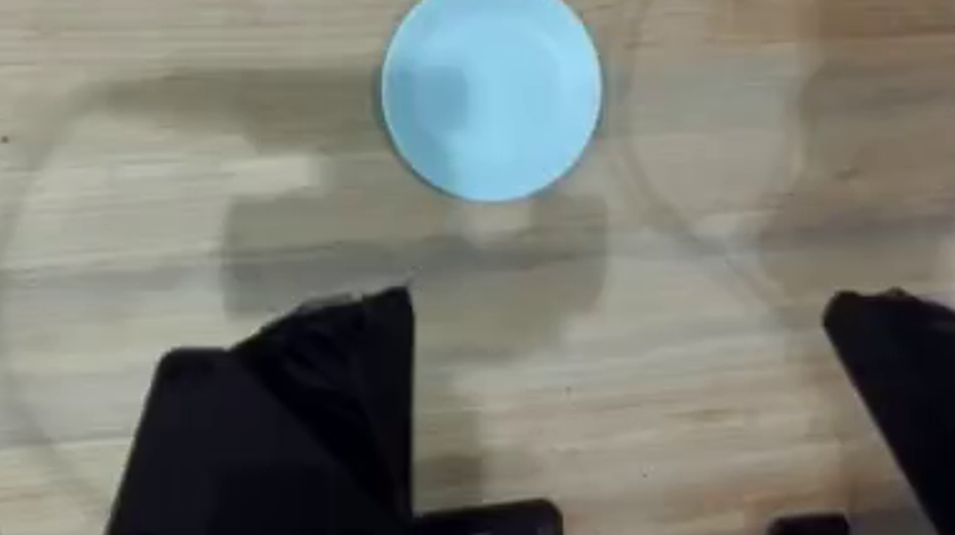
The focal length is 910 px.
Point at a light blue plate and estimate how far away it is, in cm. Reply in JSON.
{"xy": [491, 64], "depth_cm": 46.9}
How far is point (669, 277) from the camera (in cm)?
50.3
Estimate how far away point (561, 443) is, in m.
0.50
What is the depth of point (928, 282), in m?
0.53
